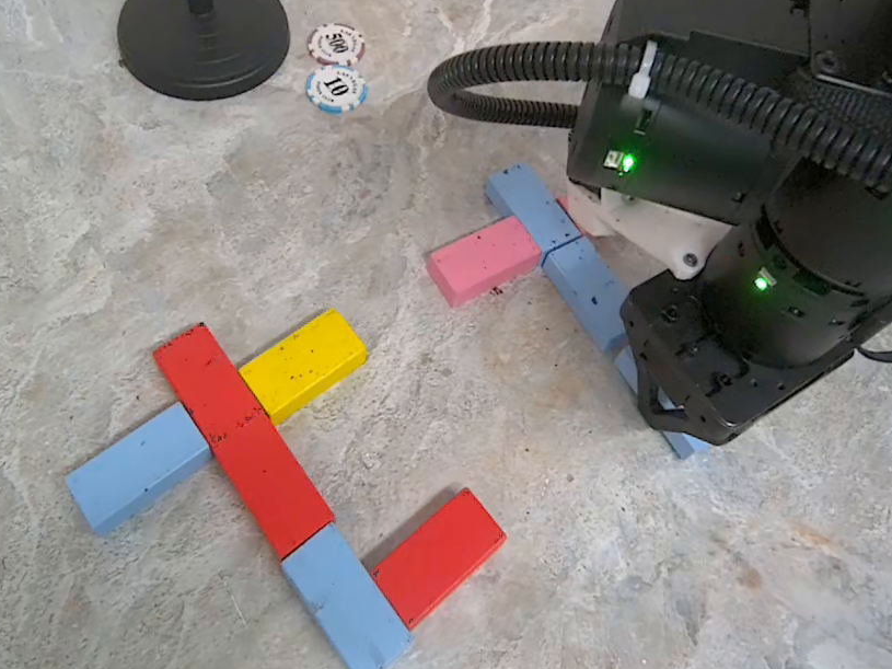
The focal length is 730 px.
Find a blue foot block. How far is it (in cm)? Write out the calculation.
Position in the image: (521, 198)
Edges: (497, 173), (566, 243)
Size in the image = sqrt((566 - 497)^2 + (243 - 173)^2) = 98 px
True size ≈ 5.9 cm
Distance = focal length * true size / size in the image = 730 * 5.9 / 98 = 43.9 cm
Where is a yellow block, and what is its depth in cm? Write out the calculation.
Position in the image: (316, 357)
Edges: (257, 397), (354, 333)
Size in the image = sqrt((354 - 257)^2 + (397 - 333)^2) = 116 px
True size ≈ 5.8 cm
Distance = focal length * true size / size in the image = 730 * 5.8 / 116 = 36.5 cm
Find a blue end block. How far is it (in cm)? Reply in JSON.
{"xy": [338, 590], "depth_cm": 32.2}
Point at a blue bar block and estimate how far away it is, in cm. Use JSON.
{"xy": [587, 285], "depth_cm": 41.9}
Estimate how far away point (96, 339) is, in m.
0.388
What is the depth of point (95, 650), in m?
0.315
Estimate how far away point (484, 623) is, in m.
0.334
